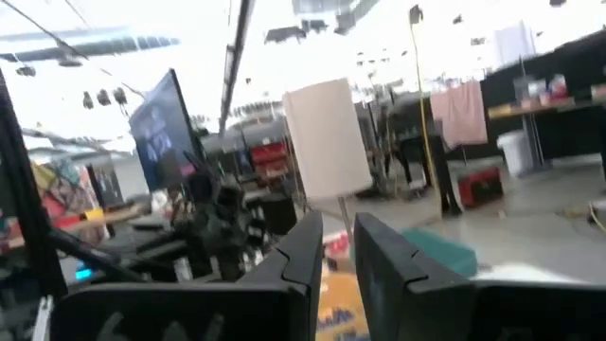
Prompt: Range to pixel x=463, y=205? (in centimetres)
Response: 345.3

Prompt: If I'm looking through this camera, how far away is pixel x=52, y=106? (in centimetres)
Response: 405.2

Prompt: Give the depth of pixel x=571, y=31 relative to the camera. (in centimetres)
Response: 353.3

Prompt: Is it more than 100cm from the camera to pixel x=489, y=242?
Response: yes

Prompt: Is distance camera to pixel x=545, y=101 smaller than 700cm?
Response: yes

